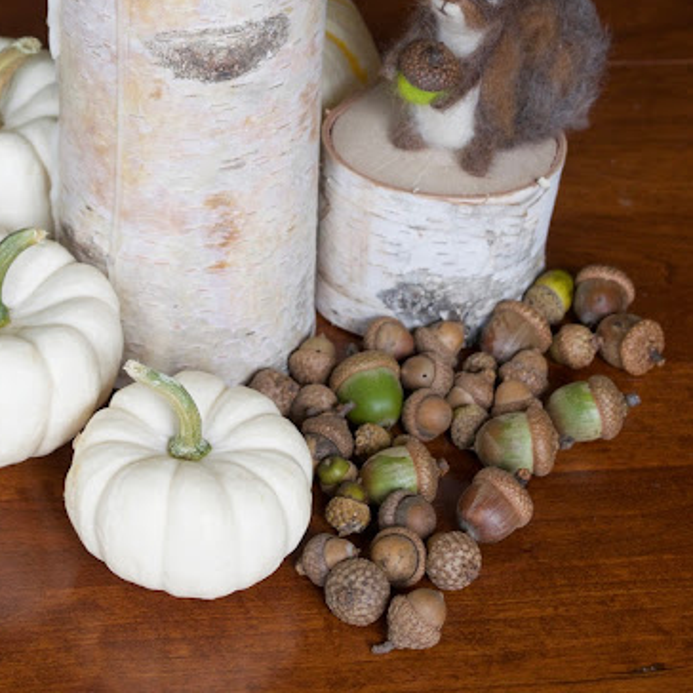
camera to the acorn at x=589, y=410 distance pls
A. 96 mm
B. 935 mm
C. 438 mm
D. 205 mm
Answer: B. 935 mm
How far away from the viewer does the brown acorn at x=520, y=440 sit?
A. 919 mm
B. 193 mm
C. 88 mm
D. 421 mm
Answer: A. 919 mm
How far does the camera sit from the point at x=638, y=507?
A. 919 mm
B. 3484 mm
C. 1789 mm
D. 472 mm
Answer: A. 919 mm
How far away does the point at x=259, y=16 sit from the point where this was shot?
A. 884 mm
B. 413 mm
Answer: A. 884 mm
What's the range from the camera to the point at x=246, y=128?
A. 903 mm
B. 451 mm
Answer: A. 903 mm
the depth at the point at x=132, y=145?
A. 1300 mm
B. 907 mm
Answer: B. 907 mm
